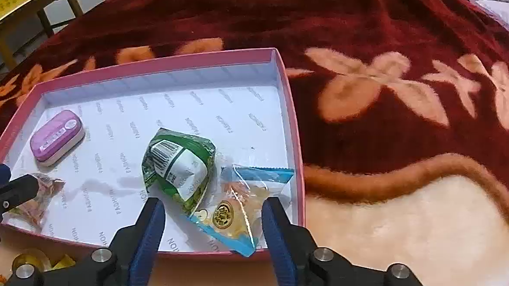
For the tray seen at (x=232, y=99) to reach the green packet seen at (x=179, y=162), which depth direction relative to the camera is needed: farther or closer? closer
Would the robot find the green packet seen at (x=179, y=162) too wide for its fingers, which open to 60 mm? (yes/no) No
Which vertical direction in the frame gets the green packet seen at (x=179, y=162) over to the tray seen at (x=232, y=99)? up
